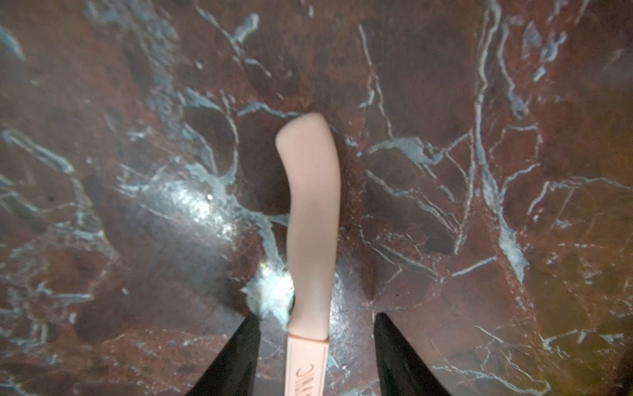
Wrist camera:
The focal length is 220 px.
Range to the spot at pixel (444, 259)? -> 0.101 metres
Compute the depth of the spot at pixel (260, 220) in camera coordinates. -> 0.084 metres
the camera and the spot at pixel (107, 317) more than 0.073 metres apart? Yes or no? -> yes
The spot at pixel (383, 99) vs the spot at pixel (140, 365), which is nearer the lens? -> the spot at pixel (383, 99)
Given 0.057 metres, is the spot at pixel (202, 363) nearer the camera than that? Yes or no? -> no
